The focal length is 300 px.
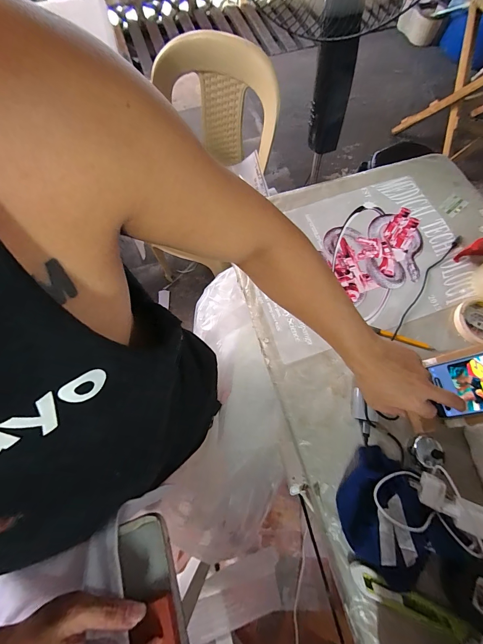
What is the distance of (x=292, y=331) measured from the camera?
0.562 meters

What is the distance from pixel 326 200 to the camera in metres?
0.637

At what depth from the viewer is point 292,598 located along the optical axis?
110.5 centimetres

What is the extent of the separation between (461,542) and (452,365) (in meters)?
0.232

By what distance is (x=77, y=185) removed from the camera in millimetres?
137

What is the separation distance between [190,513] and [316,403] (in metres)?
0.359

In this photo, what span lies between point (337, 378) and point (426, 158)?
23.76 inches

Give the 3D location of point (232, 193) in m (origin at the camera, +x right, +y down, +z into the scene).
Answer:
(-0.007, -0.111, 0.241)

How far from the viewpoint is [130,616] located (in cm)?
34.6

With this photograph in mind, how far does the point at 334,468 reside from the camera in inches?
19.66

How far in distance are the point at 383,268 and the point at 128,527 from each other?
1.888ft

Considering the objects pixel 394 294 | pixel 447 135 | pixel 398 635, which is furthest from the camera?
pixel 447 135

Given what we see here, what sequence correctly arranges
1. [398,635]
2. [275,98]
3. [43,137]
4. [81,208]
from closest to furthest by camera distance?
[43,137] → [81,208] → [398,635] → [275,98]

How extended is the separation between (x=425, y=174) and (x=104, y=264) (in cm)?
77.3

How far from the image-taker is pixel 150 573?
0.385 m

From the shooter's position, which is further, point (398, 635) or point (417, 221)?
point (417, 221)

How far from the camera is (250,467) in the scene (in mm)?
658

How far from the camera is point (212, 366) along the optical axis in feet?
1.615

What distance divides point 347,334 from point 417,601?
14.87 inches

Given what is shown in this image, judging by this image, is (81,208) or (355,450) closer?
(81,208)

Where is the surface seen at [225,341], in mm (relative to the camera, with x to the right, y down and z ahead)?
(-29, 31, 646)

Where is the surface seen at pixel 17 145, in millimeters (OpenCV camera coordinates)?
(-88, -71, 119)

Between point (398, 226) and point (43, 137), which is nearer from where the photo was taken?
point (43, 137)
